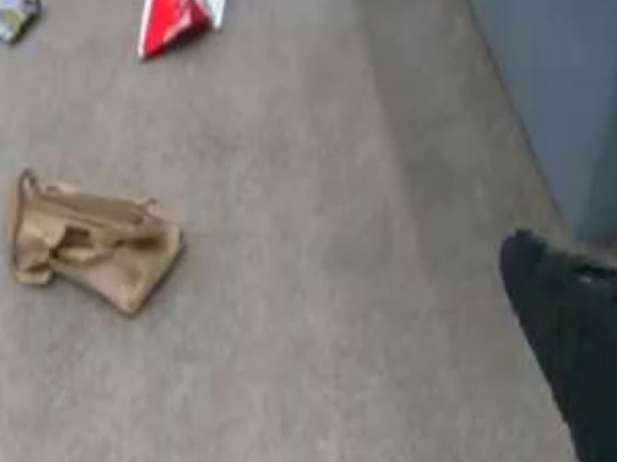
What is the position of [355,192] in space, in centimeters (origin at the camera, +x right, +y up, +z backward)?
(4.0, 2.7, -63.2)

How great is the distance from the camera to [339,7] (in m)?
0.81

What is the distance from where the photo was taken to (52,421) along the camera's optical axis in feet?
1.60

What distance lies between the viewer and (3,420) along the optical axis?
48.8 centimetres

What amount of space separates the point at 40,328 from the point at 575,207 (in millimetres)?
449

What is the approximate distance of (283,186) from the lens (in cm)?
63.8

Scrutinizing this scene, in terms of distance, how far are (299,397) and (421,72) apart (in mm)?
340

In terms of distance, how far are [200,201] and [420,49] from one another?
0.937ft

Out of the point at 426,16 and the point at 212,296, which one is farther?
the point at 426,16

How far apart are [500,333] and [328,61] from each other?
313mm

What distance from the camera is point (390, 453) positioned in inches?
18.99

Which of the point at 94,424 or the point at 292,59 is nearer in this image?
the point at 94,424

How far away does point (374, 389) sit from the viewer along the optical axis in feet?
1.68

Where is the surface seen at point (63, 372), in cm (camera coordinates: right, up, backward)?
(-20.0, -8.7, -51.4)

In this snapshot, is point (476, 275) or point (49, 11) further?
point (49, 11)

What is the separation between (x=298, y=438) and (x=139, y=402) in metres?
0.12

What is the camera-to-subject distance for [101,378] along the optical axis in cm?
51.1

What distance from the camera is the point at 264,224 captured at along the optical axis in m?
0.61

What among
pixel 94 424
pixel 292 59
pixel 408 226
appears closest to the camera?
pixel 94 424

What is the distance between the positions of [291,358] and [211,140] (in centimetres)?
22.7

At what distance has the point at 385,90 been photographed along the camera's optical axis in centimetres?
71.8

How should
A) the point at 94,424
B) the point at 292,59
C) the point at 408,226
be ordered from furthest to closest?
the point at 292,59
the point at 408,226
the point at 94,424

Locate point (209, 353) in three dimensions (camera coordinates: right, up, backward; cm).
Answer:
(-8.0, -7.4, -52.7)
